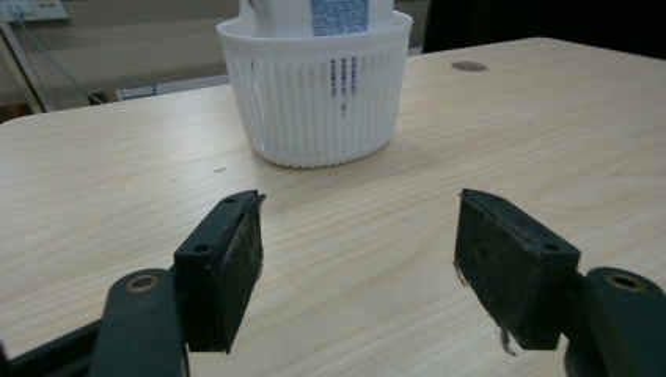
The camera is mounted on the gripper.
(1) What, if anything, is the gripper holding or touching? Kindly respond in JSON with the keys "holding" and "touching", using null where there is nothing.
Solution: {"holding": null, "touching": null}
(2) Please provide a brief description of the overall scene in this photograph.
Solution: The photograph shows a light wood-grain table with a white ribbed plastic container standing on it, holding a white item with a blue printed area. Two dark gripper fingers extend into the foreground from the left and right. Behind the table are a wall with a socket and cable on the left and a dark area on the right.
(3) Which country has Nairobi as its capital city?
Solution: Kenya
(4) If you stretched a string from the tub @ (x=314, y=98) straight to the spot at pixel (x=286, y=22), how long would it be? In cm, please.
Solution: approx. 4.7cm
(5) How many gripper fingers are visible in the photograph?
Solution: Two gripper fingers
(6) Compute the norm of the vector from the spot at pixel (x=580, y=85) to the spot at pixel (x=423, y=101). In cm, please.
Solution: approx. 22.8cm
